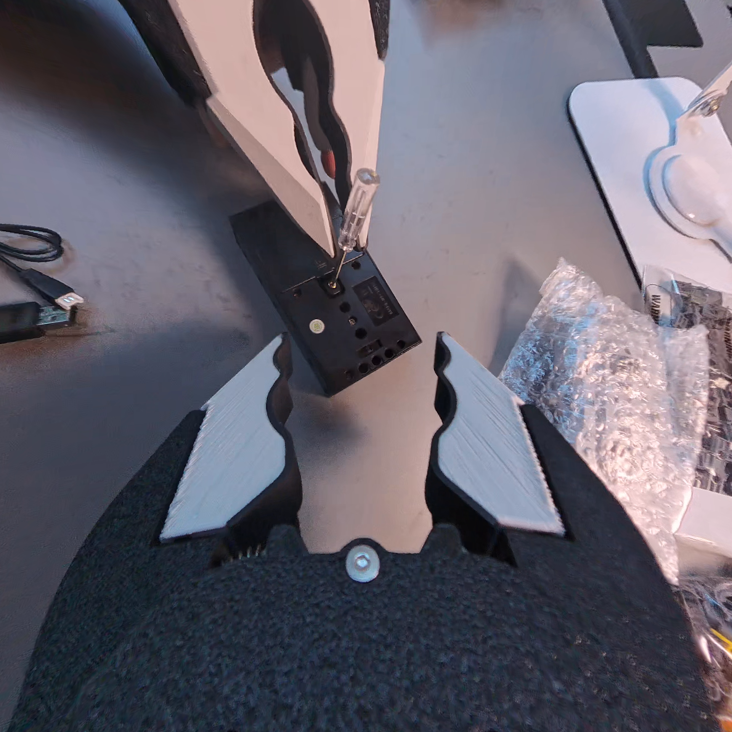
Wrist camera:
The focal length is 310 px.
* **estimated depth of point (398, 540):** 16.8 centimetres
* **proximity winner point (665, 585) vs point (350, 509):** point (665, 585)
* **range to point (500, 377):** 19.2 centimetres
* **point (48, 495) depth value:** 13.9 centimetres
